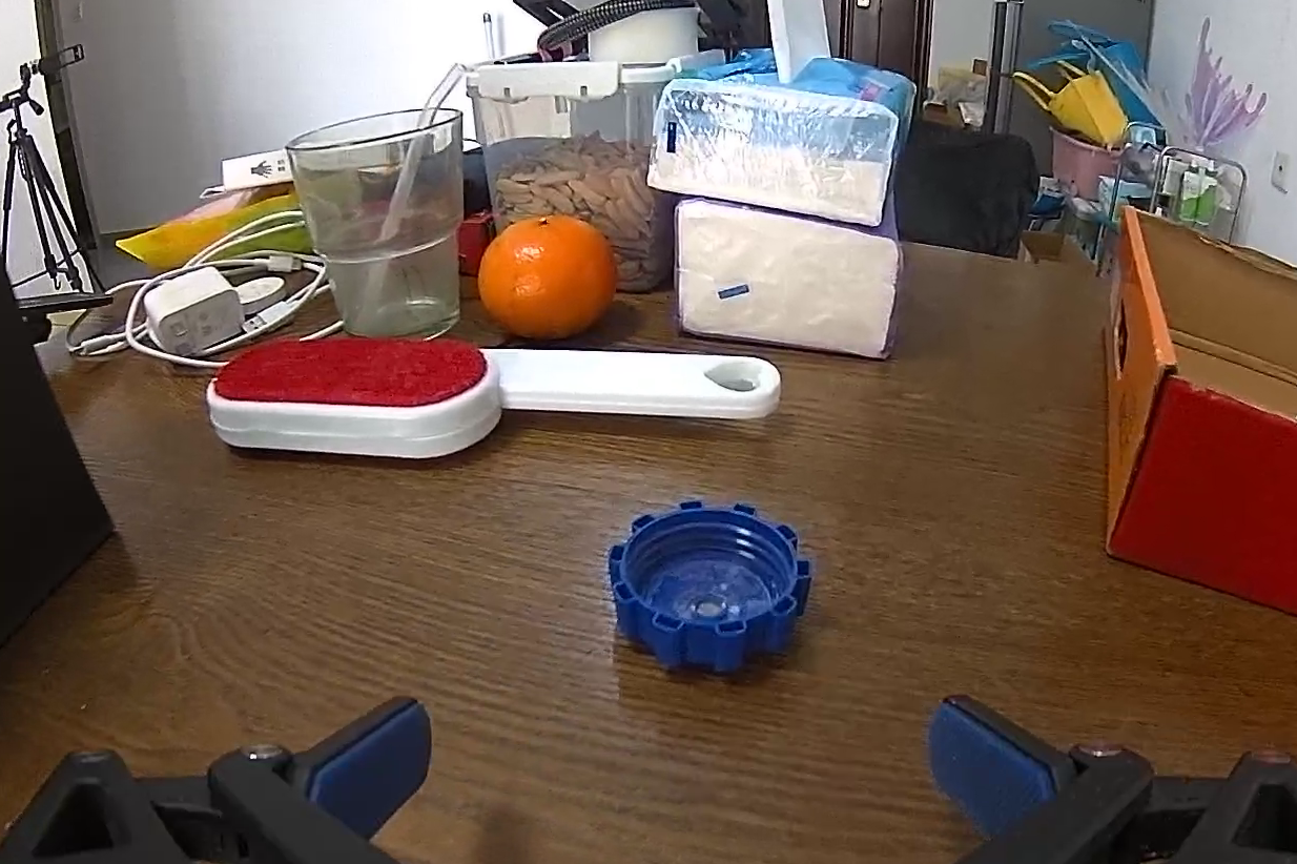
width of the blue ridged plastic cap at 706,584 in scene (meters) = 0.053
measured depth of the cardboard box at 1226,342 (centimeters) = 36.7
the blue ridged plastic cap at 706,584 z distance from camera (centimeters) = 22.7
